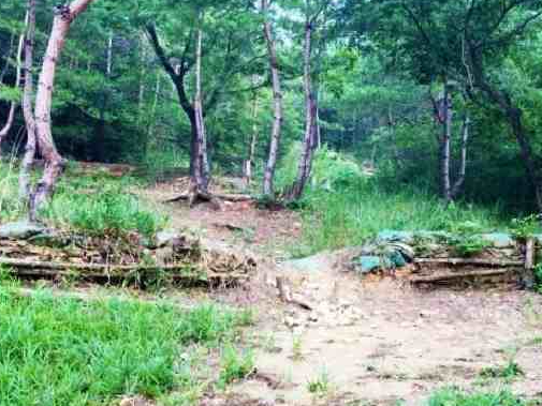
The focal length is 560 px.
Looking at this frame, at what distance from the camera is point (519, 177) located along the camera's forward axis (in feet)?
38.6

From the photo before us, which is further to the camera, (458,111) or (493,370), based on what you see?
(458,111)

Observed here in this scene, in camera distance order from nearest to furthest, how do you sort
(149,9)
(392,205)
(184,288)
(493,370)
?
(493,370) < (184,288) < (149,9) < (392,205)

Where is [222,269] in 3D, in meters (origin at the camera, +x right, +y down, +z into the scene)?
(-0.46, 0.63, 5.32)

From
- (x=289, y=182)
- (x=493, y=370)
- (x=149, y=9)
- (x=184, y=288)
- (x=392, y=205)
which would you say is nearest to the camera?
(x=493, y=370)

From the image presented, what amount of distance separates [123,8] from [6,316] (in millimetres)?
5352

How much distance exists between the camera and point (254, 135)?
1574 centimetres

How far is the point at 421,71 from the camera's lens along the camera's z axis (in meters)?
10.2

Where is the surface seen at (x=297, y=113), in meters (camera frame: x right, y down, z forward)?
(0.95, -3.16, 19.72)

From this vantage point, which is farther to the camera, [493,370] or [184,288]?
[184,288]

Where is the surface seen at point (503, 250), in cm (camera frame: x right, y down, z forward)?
(267, 54, 638)

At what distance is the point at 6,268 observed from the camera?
4.53 m

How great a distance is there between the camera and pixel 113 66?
15805 millimetres

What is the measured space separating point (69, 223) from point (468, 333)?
3571 mm

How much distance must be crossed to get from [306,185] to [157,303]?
26.5 ft

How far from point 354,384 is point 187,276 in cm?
216

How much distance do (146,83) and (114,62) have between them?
1606 mm

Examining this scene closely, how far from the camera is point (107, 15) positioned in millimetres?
9340

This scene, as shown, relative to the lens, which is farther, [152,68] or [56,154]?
[152,68]

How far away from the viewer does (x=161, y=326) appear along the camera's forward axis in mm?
3972

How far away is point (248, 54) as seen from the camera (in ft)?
36.0

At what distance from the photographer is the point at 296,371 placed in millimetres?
3589

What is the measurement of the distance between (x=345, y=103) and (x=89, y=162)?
707cm
